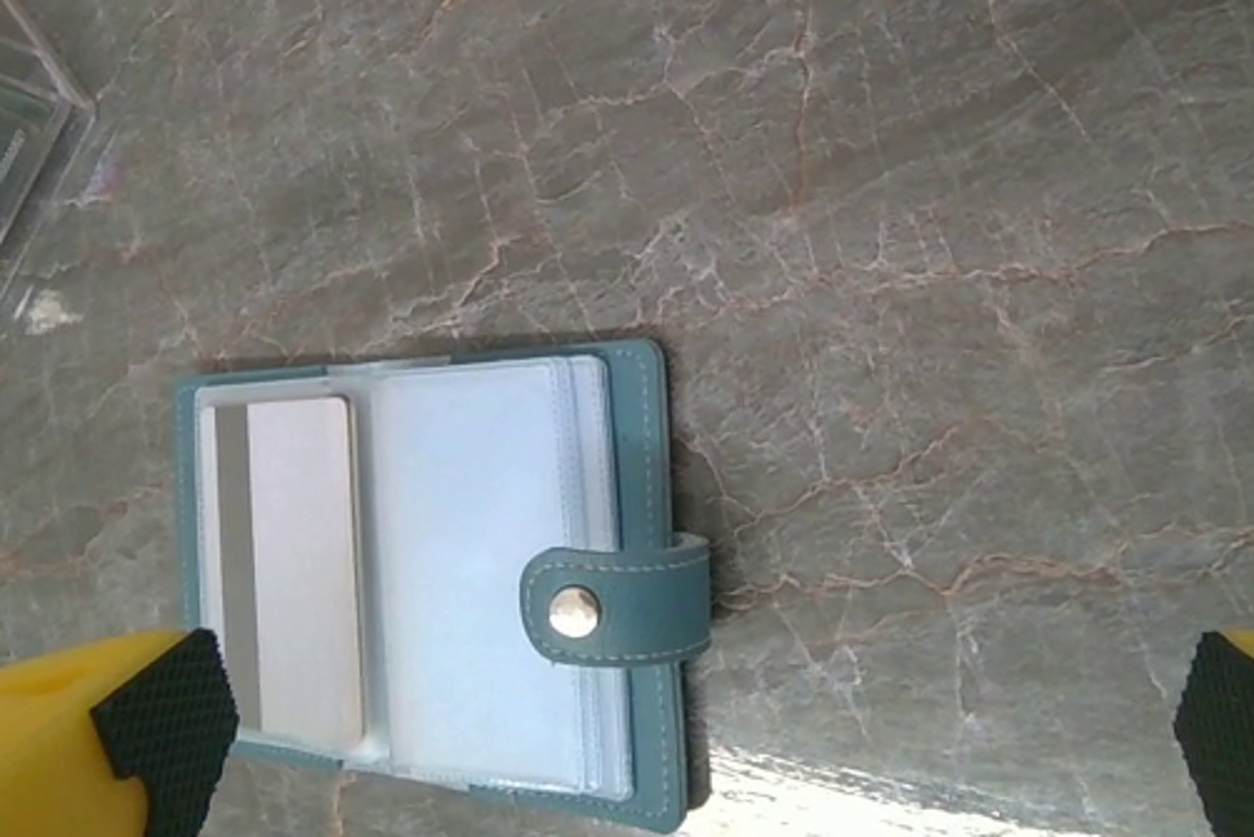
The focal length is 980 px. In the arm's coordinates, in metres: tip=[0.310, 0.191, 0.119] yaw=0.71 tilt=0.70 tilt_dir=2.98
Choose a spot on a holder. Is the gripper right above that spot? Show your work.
Holder: at (440, 580)
Where the gripper would land: (965, 524)
Offset right in the picture ~ -0.118 m
Offset up in the picture ~ -0.020 m
Picture right, in the arm's axes = (cos(yaw), sin(yaw)) = (cos(0.71), sin(0.71)) = (0.758, 0.652)
Picture up, in the arm's axes = (-sin(yaw), cos(yaw)) = (-0.652, 0.758)
Move = offset right * picture right + offset up * picture up = -0.118 * (0.758, 0.652) + (-0.020) * (-0.652, 0.758) = (-0.076, -0.092) m
Target = tip + move = (0.310, 0.191) + (-0.076, -0.092) = (0.234, 0.099) m
Distance to move = sqrt((-0.076)**2 + (-0.092)**2) = 0.119 m
Lined up (within 0.02 m)? 0.119 >= 0.02, so no
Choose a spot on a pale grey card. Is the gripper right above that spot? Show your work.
Pale grey card: at (303, 568)
Where the gripper would land: (965, 524)
Offset right in the picture ~ -0.165 m
Offset up in the picture ~ -0.022 m
Picture right, in the arm's axes = (cos(yaw), sin(yaw)) = (cos(0.71), sin(0.71)) = (0.758, 0.652)
Picture up, in the arm's axes = (-sin(yaw), cos(yaw)) = (-0.652, 0.758)
Move = offset right * picture right + offset up * picture up = -0.165 * (0.758, 0.652) + (-0.022) * (-0.652, 0.758) = (-0.111, -0.124) m
Target = tip + move = (0.310, 0.191) + (-0.111, -0.124) = (0.199, 0.067) m
Distance to move = sqrt((-0.111)**2 + (-0.124)**2) = 0.166 m
Lined up (within 0.02 m)? 0.166 >= 0.02, so no
